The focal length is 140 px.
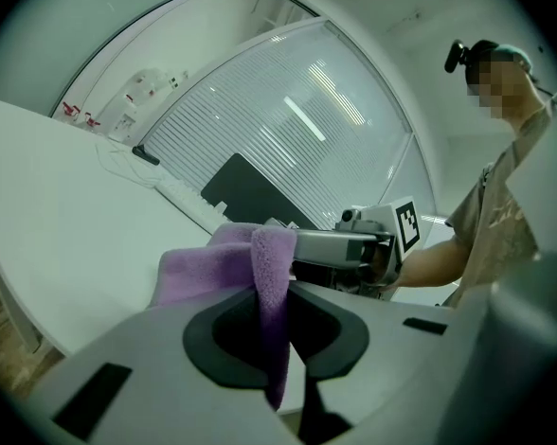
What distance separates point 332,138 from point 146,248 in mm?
894

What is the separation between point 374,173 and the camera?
860 millimetres

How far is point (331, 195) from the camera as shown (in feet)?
2.556

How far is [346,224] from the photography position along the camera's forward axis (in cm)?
19.2

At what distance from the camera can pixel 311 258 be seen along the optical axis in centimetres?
11.1

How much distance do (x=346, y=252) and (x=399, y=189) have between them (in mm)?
1301

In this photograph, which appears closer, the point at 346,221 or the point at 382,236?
the point at 382,236

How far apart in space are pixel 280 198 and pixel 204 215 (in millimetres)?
369

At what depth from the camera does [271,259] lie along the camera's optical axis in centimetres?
9.9

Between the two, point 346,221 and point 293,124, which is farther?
point 293,124

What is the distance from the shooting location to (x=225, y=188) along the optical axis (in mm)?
552

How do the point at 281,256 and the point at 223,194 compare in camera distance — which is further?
the point at 223,194

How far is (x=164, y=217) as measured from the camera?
9.04 inches

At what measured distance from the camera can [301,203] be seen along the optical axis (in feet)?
2.402

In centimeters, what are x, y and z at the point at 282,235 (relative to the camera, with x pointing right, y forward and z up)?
(0.3, 10.8, -1.0)

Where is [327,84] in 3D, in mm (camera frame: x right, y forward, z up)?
(306, 622, 818)

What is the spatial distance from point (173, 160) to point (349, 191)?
943mm

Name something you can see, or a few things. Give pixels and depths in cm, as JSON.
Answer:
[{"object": "purple cloth", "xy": [260, 266], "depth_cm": 9.7}]
